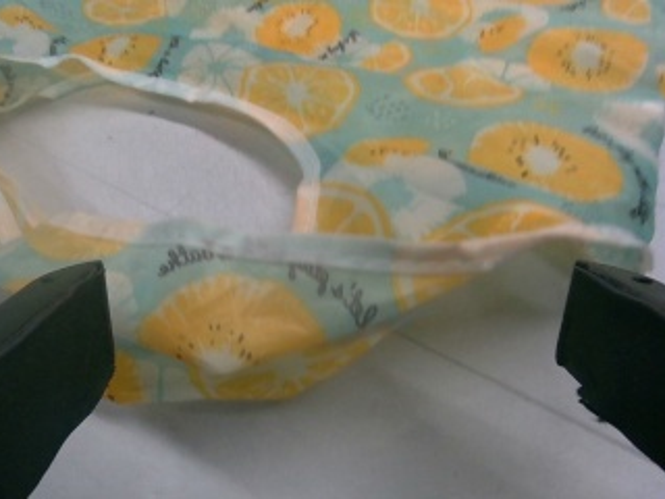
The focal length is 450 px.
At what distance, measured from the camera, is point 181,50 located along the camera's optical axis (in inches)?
8.20

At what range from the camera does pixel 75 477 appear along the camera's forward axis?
4.88 inches

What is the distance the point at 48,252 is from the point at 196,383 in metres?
0.053

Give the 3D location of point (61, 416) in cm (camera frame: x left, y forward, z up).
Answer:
(4.2, 6.7, -2.6)

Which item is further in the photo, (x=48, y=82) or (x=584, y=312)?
(x=48, y=82)

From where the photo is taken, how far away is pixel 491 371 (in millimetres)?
142

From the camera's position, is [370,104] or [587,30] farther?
[587,30]

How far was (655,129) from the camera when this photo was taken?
0.179 metres

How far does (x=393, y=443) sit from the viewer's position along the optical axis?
0.130 meters

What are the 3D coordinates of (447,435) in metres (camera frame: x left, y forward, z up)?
(-0.032, 0.131, -0.053)

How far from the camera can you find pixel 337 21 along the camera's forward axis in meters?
0.236

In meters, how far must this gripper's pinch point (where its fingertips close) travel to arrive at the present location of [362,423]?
0.049

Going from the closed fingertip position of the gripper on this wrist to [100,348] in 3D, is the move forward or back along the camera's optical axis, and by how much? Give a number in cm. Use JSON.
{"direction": "back", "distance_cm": 3.4}

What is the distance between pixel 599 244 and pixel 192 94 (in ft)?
0.543

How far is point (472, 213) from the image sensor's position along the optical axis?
13.1cm

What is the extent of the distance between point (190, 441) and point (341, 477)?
4.5 centimetres

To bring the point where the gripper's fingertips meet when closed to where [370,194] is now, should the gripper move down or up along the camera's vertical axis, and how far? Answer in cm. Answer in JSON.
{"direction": "up", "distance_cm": 2.4}

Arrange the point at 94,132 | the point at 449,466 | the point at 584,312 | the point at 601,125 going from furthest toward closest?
the point at 94,132 > the point at 601,125 > the point at 449,466 > the point at 584,312

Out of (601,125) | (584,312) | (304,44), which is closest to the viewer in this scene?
(584,312)

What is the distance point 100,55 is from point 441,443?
0.752 ft

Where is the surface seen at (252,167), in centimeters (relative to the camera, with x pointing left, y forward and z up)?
(3.4, 19.0, 3.5)

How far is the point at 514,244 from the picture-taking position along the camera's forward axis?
0.336ft

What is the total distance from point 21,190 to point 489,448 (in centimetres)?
20.6

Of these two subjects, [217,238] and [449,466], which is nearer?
[217,238]

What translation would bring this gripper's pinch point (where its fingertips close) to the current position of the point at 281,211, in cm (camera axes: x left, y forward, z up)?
(1.9, 6.4, 2.2)

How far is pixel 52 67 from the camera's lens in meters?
0.205

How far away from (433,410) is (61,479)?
11.0cm
